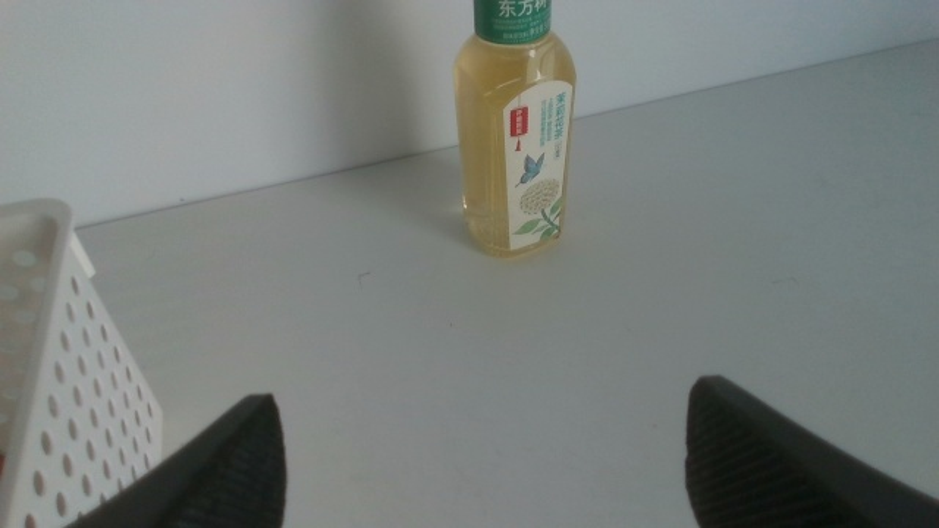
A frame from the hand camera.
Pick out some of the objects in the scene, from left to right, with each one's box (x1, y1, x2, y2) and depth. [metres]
1. white plastic basket: [0, 199, 161, 528], 0.268 m
2. yellow tea bottle: [455, 0, 575, 257], 0.348 m

